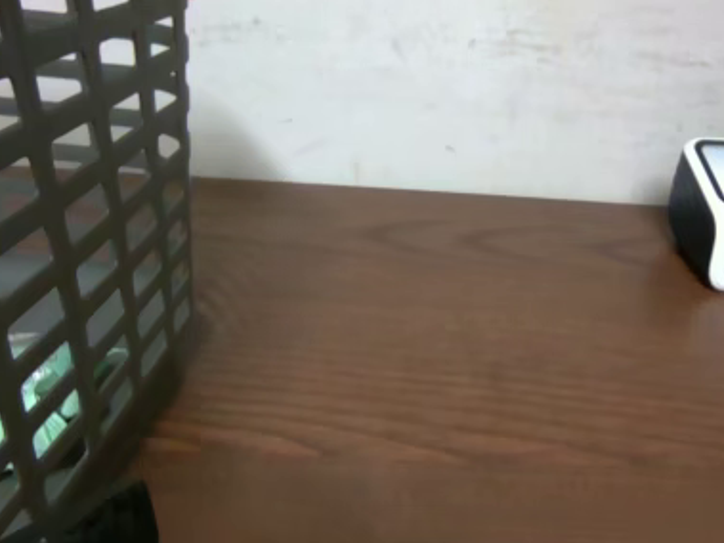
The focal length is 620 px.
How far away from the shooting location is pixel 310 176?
24.42 inches

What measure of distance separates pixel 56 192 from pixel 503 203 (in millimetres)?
438

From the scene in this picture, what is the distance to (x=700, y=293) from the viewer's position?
45.0 cm

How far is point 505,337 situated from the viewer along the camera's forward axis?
1.327 feet

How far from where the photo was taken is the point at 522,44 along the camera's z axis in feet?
1.765

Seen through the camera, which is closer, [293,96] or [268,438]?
[268,438]

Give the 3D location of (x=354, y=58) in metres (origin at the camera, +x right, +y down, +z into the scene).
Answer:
(-0.005, -0.188, 0.561)

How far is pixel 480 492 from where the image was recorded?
0.295 m

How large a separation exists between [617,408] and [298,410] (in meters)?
0.183

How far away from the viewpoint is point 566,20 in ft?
1.716

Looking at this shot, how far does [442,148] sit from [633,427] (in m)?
0.341

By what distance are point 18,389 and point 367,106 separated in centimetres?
42.1

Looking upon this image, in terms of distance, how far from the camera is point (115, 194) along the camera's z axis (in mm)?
268

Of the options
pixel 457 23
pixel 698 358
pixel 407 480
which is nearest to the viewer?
pixel 407 480

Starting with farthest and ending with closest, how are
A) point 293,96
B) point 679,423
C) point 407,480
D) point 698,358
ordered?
point 293,96
point 698,358
point 679,423
point 407,480

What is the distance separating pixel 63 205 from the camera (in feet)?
0.760

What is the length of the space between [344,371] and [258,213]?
235 mm

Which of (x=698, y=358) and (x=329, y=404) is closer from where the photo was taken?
(x=329, y=404)

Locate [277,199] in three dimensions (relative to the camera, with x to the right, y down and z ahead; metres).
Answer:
(-0.075, -0.066, 0.595)

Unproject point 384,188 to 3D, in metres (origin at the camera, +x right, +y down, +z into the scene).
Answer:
(0.025, -0.081, 0.619)

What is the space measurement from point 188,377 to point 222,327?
50mm

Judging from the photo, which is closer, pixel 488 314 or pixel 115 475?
pixel 115 475

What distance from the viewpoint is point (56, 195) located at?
226 mm
